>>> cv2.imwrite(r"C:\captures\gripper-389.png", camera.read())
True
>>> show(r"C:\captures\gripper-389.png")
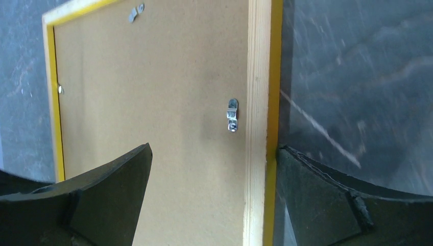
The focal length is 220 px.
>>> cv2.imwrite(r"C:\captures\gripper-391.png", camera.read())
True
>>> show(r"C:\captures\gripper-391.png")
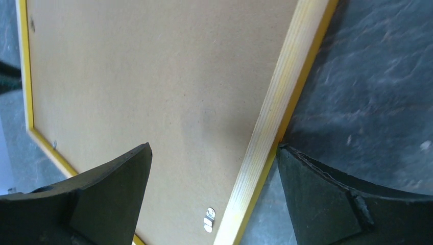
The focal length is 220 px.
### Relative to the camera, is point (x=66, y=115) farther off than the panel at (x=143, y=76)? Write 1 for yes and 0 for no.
1

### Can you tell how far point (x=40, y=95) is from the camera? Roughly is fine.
39 centimeters

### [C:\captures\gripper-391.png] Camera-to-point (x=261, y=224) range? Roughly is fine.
17 centimeters

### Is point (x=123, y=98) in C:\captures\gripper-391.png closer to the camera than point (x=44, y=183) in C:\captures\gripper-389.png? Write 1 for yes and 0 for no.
1

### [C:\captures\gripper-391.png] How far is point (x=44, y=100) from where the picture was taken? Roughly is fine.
38 centimeters

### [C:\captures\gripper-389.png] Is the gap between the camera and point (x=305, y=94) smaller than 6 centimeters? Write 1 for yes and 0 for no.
0

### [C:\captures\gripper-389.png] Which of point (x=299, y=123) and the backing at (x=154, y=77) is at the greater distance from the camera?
the backing at (x=154, y=77)

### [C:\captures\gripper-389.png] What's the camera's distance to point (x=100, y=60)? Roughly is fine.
26 centimeters

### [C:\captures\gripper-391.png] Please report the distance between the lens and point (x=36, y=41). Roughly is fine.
36 centimeters

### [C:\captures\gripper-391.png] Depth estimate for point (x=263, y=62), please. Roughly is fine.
15 centimeters

